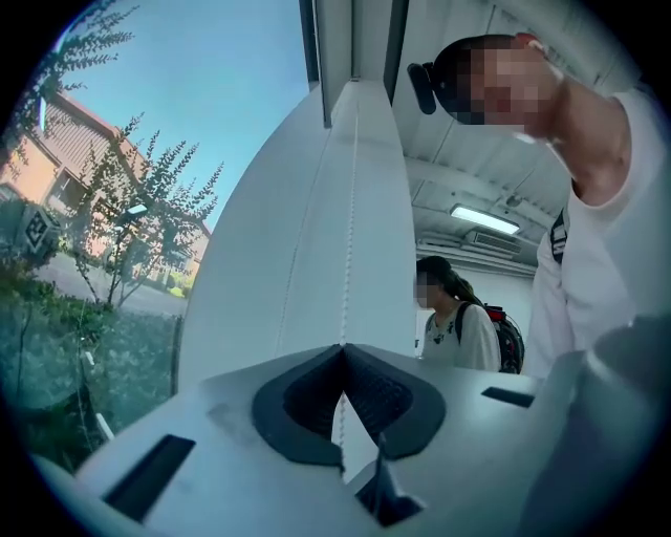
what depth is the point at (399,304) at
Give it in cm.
21.7
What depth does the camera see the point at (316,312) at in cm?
21.5
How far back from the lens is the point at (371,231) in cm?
25.2
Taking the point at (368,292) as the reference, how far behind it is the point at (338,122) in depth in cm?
14.0
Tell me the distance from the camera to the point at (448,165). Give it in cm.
127.9
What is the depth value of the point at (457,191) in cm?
153.7
